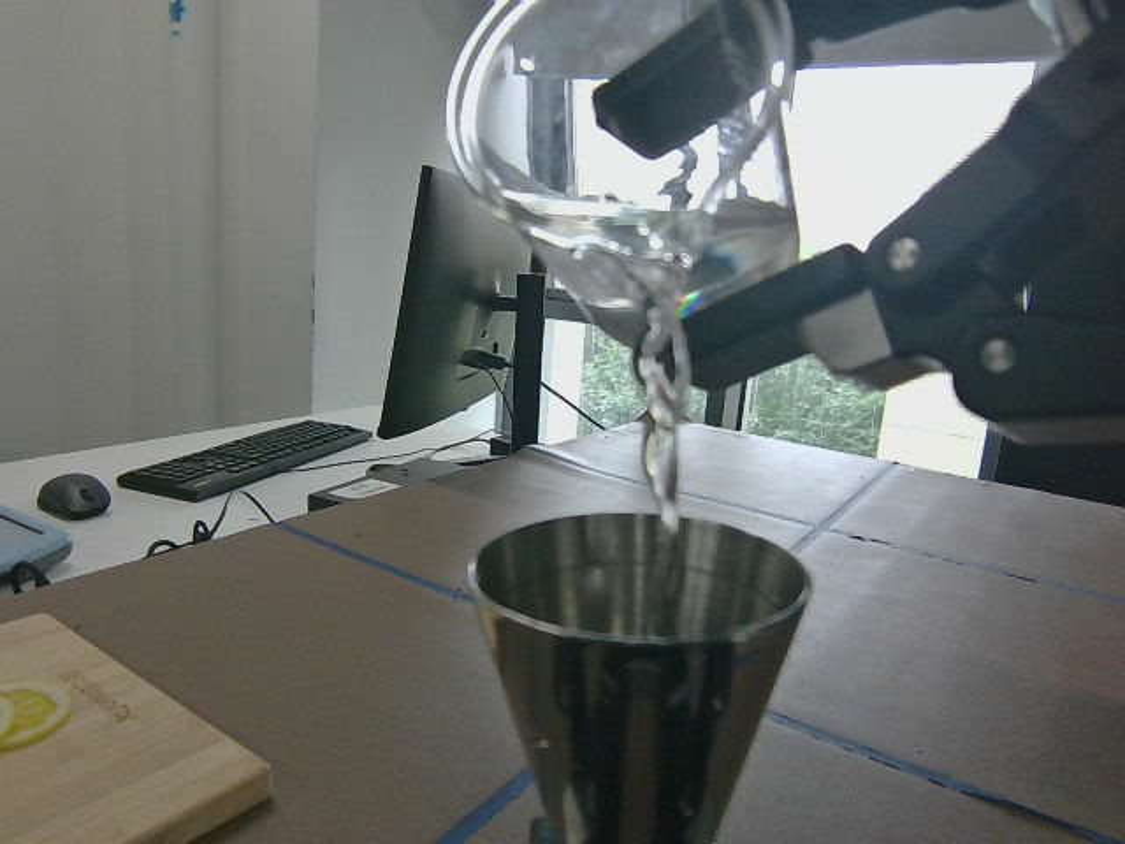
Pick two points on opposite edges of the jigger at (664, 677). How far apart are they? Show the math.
Real size ≈ 3.8 cm
Edges: (500, 677), (777, 677)
Size in the image = 777 − 500 = 277 px
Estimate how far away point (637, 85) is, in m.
0.13
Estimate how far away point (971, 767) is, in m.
0.47
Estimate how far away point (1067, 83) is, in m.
0.10
